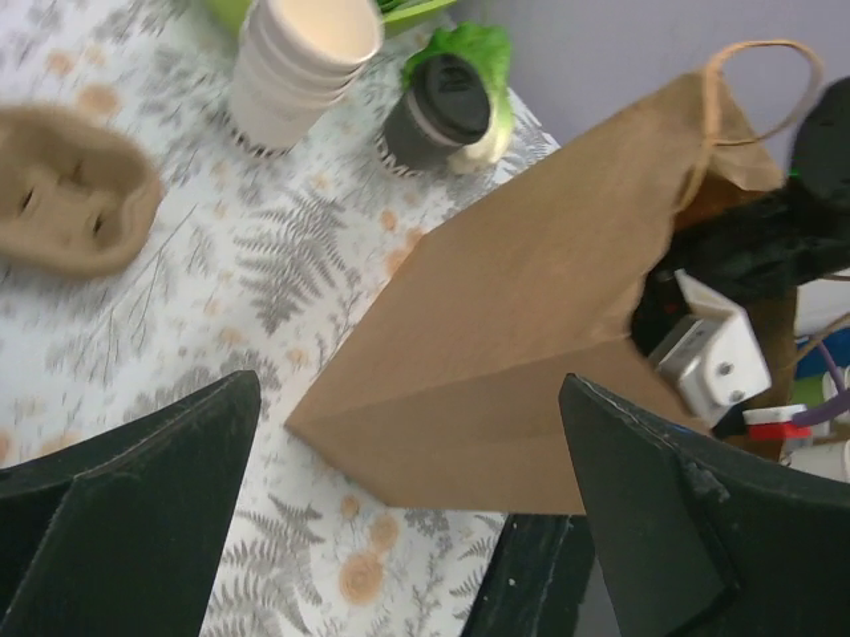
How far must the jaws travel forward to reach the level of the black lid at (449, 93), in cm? 38.2
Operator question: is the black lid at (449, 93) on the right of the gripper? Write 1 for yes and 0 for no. 1
